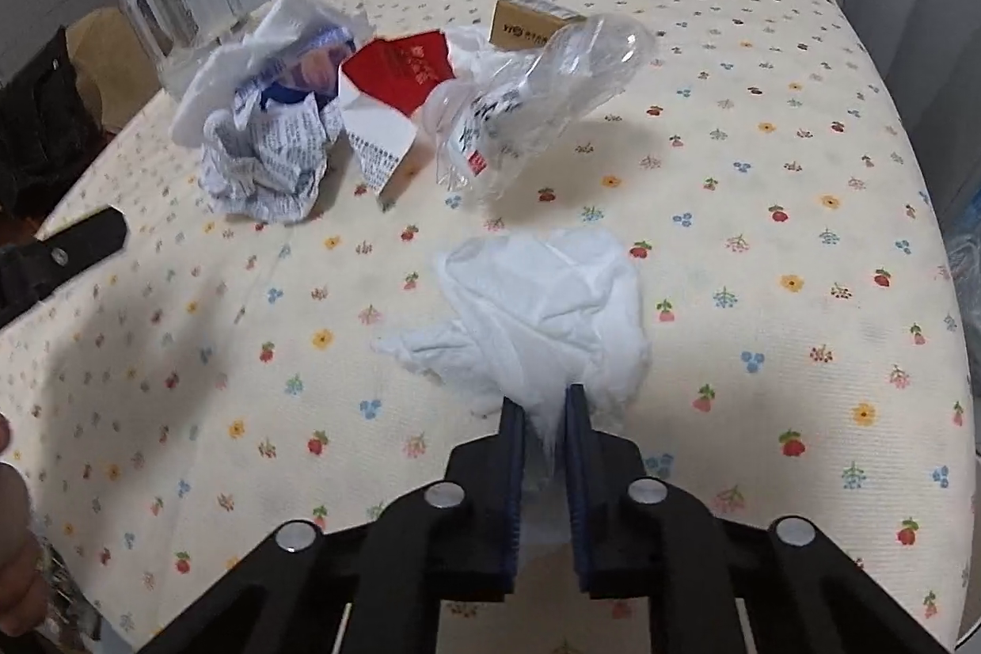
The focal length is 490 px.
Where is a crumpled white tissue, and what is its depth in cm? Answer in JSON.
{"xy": [545, 303], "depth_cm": 14.5}
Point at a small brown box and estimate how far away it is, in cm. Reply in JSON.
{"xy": [529, 20], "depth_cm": 22.5}
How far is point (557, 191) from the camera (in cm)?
19.0
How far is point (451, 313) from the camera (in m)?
0.161
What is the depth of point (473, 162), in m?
0.146
